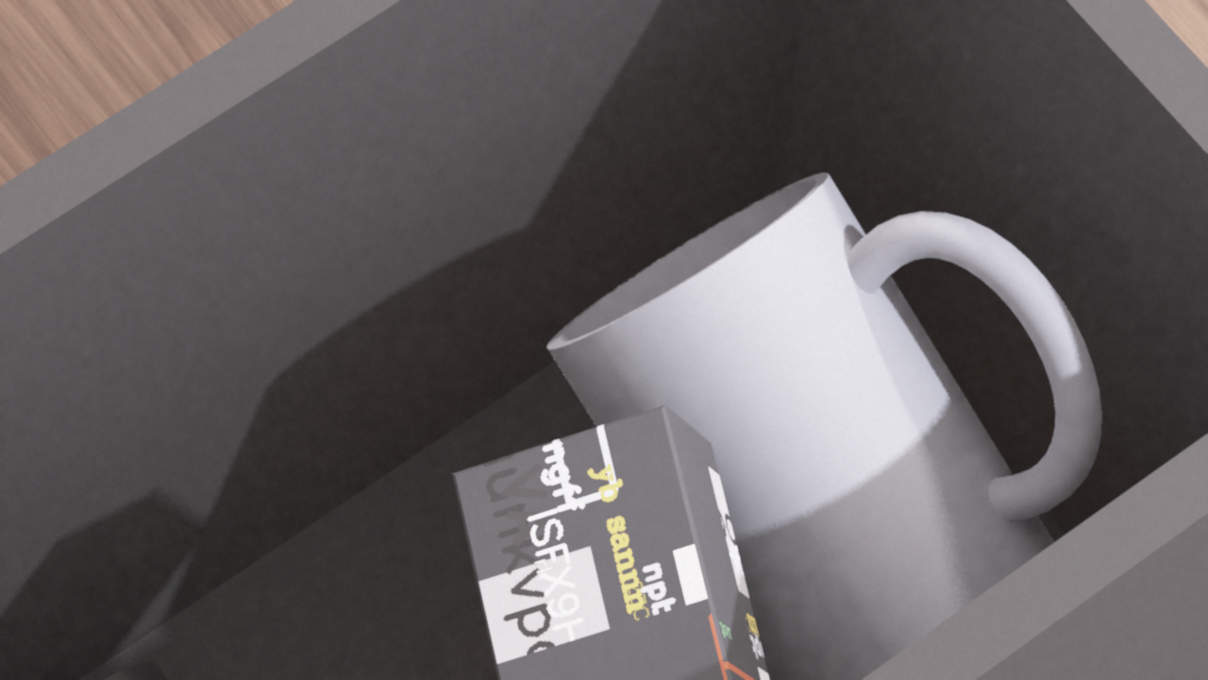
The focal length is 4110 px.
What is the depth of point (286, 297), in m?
0.920
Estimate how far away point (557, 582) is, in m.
0.839
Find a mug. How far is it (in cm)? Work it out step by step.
Position in the image: (839, 416)
Opposite edges: (723, 493), (1043, 275)
Apparent size = √((1043 - 723)² + (493 - 275)²) = 387 px
Actual size ≈ 8.2 cm
Distance from the camera = focal length · actual size / apparent size = 4110 · 8.2 / 387 = 87.1 cm
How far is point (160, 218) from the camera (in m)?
0.853
